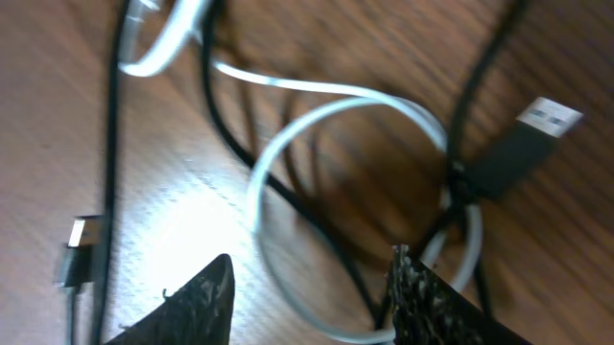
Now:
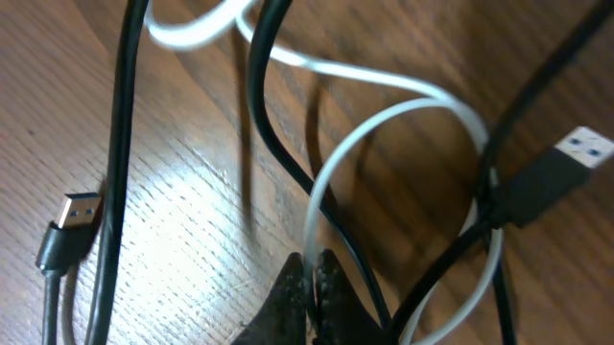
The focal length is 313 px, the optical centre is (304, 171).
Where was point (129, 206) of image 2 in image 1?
[128, 209]
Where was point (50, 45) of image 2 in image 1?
[59, 71]
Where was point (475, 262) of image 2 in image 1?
[451, 257]
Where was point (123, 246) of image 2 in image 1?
[125, 246]
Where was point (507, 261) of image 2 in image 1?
[483, 255]
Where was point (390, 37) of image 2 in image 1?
[355, 44]
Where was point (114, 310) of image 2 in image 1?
[119, 304]
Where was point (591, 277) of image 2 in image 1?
[573, 271]
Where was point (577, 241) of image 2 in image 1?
[555, 234]
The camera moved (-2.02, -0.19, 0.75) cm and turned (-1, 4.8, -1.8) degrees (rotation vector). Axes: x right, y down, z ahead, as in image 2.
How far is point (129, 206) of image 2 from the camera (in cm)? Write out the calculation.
Match in image 1: (128, 209)
Lens distortion: small
With the camera's turn undone = (128, 209) rotated by (1, -4.8, 1.8) degrees = (91, 199)
Disparity in x = 91 − 129 = -38 px
Pixels from centre = 91 − 304 = -213 px
Depth = (focal length × move right − pixels from centre × move ahead) / disparity = (313 × (-2.02) − (-213) × 0.75) / (-38) = (-632.26 − (-159.75)) / (-38) = -472.51 / (-38) = 12.4 cm
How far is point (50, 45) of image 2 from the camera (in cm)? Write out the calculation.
Match in image 1: (59, 71)
Lens distortion: small
With the camera's turn undone = (59, 71) rotated by (1, -4.8, 1.8) degrees = (16, 49)
Disparity in x = 16 − 50 = -34 px
Pixels from centre = 16 − 304 = -288 px
Depth = (focal length × move right − pixels from centre × move ahead) / disparity = (313 × (-2.02) − (-288) × 0.75) / (-34) = (-632.26 − (-216)) / (-34) = -416.26 / (-34) = 12.2 cm
